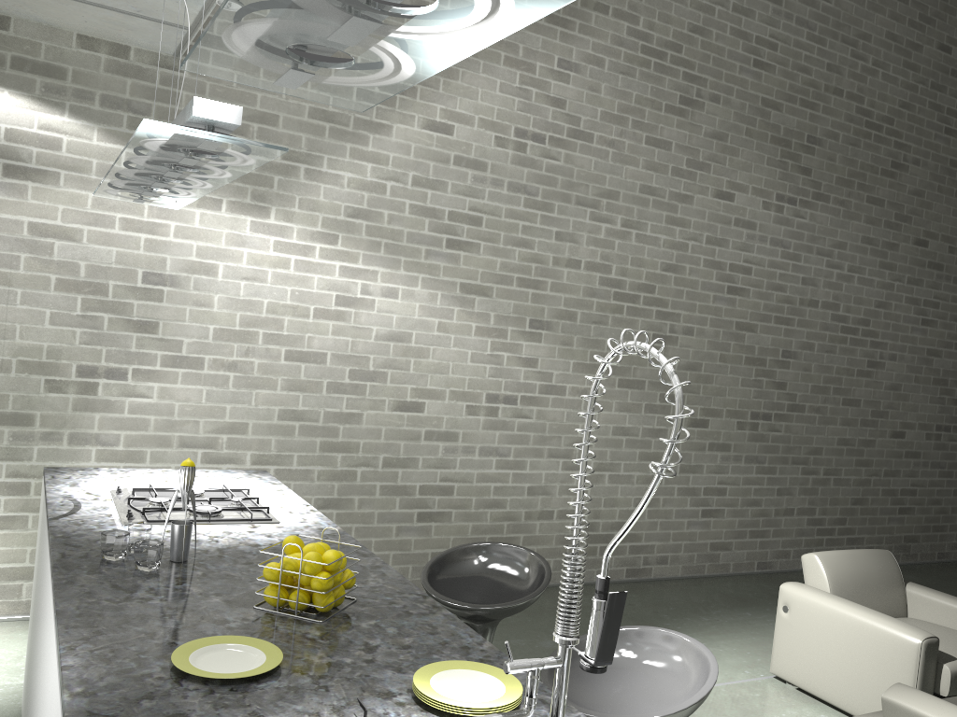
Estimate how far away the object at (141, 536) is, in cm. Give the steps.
Edge pixels: (139, 522), (139, 551)
Real size ≈ 8.1 cm
Size in the image = 551 − 522 = 29 px
Focal length ≈ 830 px
Depth = focal length × real size / size in the image = 830 × 8.1 / 29 = 231.8 cm
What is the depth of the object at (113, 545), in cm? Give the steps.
Edge pixels: (114, 529), (114, 561)
Real size ≈ 8.8 cm
Size in the image = 561 − 529 = 32 px
Depth = focal length × real size / size in the image = 830 × 8.8 / 32 = 228.3 cm
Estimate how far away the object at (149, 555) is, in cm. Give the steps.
Edge pixels: (147, 538), (147, 572)
Real size ≈ 8.9 cm
Size in the image = 572 − 538 = 34 px
Depth = focal length × real size / size in the image = 830 × 8.9 / 34 = 217.3 cm
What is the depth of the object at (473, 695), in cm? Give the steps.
Edge pixels: (413, 692), (522, 692)
Real size ≈ 21.4 cm
Size in the image = 522 − 413 = 109 px
Depth = focal length × real size / size in the image = 830 × 21.4 / 109 = 163.0 cm
